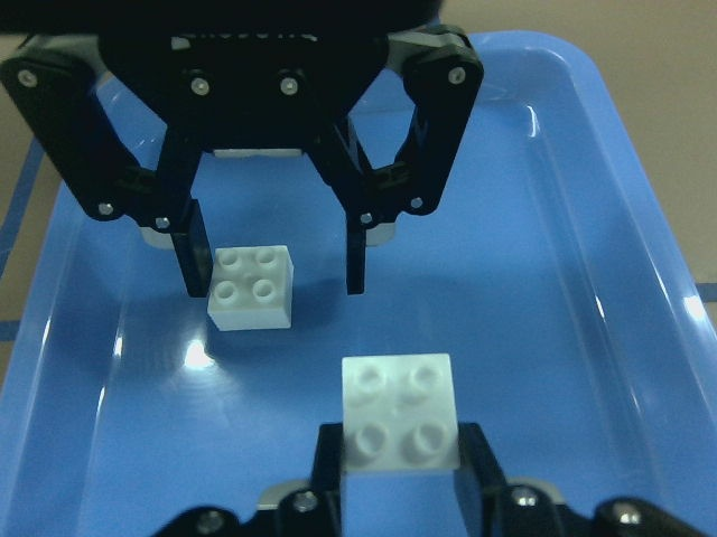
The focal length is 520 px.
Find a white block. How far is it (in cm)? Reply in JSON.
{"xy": [399, 403], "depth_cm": 14.5}
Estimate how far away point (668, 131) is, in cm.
28.2
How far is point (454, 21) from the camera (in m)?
0.34
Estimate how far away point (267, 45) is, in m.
0.14
